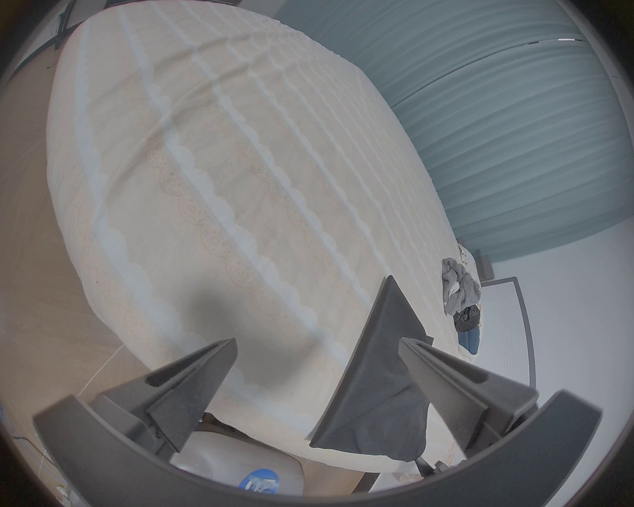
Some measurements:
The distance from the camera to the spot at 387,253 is 28.7 cm.
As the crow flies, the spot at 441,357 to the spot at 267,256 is 13.4 cm.
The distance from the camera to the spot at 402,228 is 36.0 cm.
